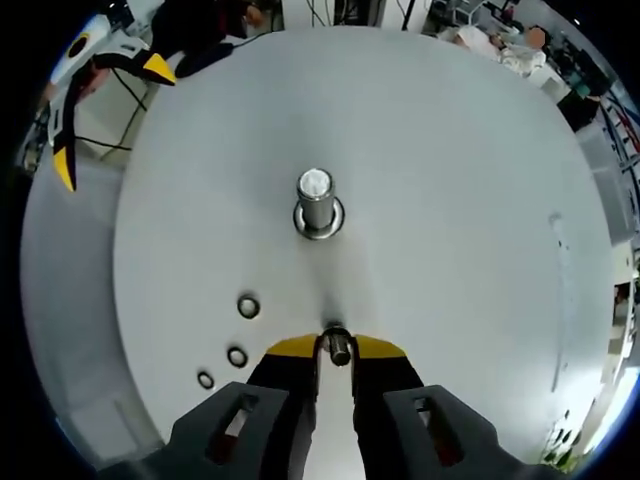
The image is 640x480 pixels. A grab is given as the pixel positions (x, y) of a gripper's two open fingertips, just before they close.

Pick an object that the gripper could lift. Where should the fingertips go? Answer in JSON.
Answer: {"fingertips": [[284, 204], [350, 209]]}

